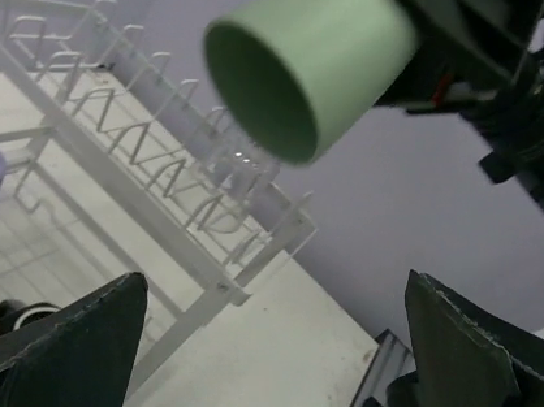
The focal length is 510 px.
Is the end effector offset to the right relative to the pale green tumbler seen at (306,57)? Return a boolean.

False

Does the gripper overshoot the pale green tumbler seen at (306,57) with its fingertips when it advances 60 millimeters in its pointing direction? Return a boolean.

False

